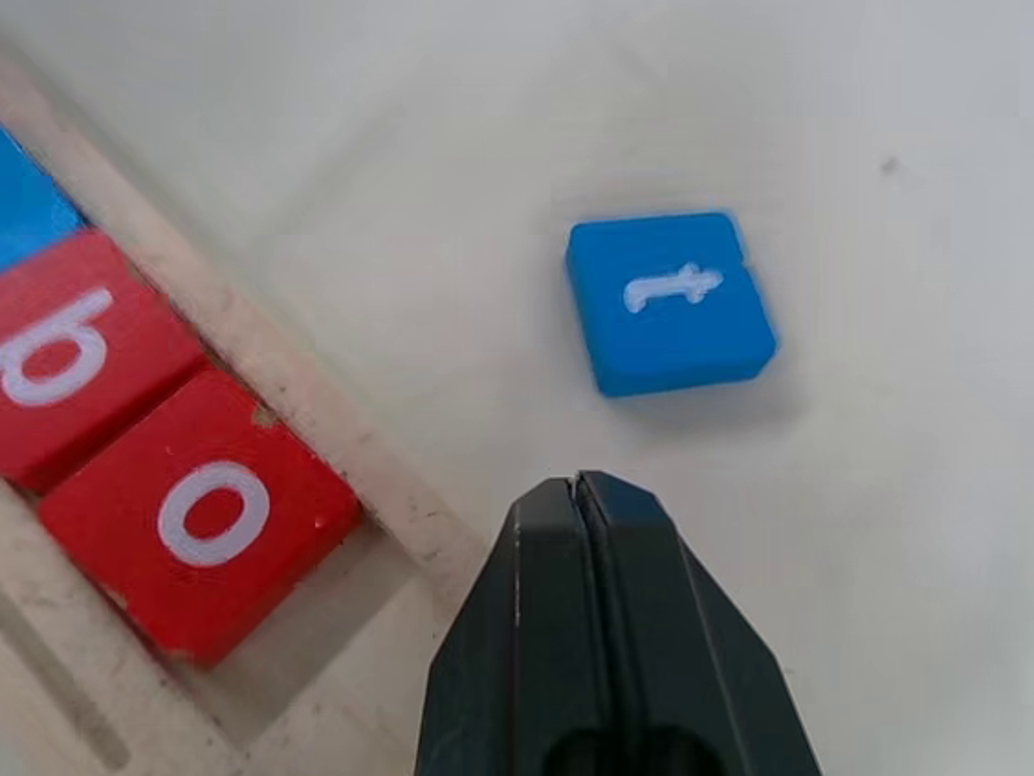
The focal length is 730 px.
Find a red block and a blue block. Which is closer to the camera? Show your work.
Red block: pixel (202, 514), depth ≈ 10.6 cm
Blue block: pixel (666, 292), depth ≈ 13.5 cm
Depths: 10.6 < 13.5
Closer: red block
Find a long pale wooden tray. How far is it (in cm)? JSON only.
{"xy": [263, 765], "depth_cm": 10.0}
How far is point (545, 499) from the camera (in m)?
0.089
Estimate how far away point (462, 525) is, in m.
0.116
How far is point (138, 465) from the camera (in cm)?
10.8
